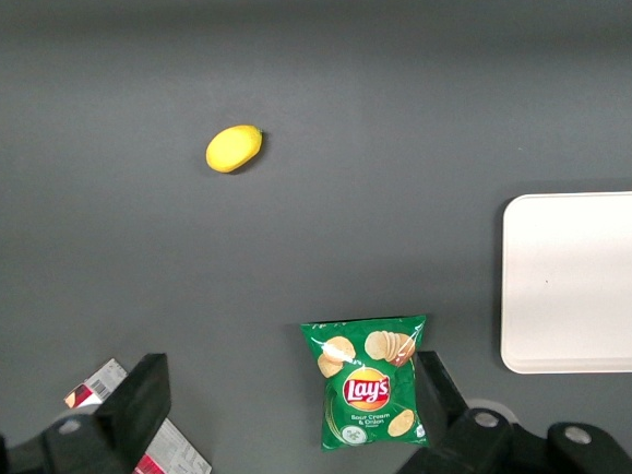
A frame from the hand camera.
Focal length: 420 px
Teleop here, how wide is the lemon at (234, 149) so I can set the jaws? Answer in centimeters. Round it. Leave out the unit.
5

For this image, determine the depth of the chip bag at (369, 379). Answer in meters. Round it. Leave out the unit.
0.55

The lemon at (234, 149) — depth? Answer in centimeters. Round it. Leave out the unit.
55

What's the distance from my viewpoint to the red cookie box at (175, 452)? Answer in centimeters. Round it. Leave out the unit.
61

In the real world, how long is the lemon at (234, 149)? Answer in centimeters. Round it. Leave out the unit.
8

